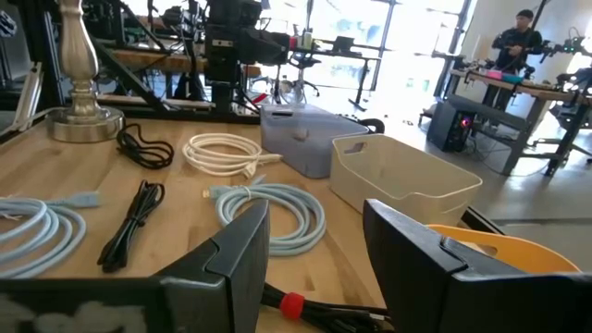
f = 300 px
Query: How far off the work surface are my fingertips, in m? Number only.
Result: 0.180
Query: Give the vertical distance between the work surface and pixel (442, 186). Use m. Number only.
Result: 0.043
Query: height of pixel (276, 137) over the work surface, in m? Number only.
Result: 0.034
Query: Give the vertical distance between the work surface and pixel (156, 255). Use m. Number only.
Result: 0.000
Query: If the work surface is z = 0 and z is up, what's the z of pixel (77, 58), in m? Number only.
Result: 0.138
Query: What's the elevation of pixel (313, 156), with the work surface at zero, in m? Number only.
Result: 0.038
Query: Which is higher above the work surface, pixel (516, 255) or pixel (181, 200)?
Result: pixel (516, 255)
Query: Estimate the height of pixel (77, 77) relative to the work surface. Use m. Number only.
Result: 0.106
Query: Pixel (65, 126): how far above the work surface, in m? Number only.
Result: 0.028
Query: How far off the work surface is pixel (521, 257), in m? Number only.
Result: 0.064
